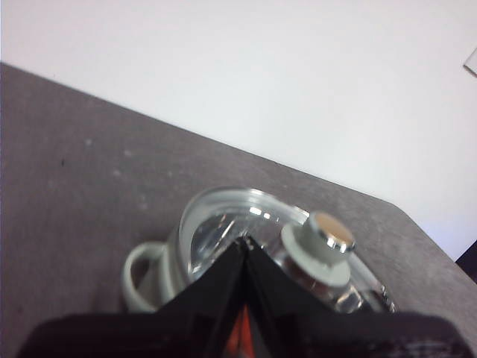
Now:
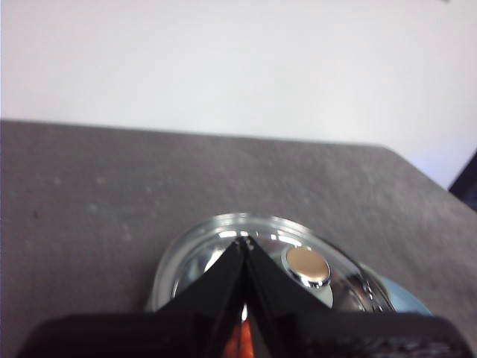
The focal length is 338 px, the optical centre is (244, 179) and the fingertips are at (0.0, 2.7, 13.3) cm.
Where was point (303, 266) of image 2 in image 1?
[330, 229]
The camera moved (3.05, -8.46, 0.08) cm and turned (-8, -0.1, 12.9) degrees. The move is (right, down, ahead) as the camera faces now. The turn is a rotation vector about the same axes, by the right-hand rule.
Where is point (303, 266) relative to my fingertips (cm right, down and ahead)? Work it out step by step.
Same point in image 1: (330, 229)
Lens distortion: small
Corrected for the turn = (330, 229) rotated by (8, 0.1, -12.9) degrees = (334, 162)
Shift in y = 162 - 266 = -104 px
Pixels from centre = 162 - 179 = -17 px
Depth = (focal length * move down - pixels from centre * move ahead) / shift = (338 * (-8.46) - (-17) * 0.08) / (-104) = (-2859.48 - (-1.36)) / (-104) = -2858.12 / (-104) = 27.5 cm
Right of the camera = (x - centre x) * depth / focal length = (303 - 244) * 27.5 / 338 = 4.8 cm
Down from the camera = (y - centre y) * depth / focal length = (266 - 179) * 27.5 / 338 = 7.1 cm
From the fingertips = (right, down, depth) - fingertips = (4.8, 7.1, 27.5) - (0.0, 2.7, 13.3) = (4.8, 4.4, 14.2) cm
Between the fingers? no
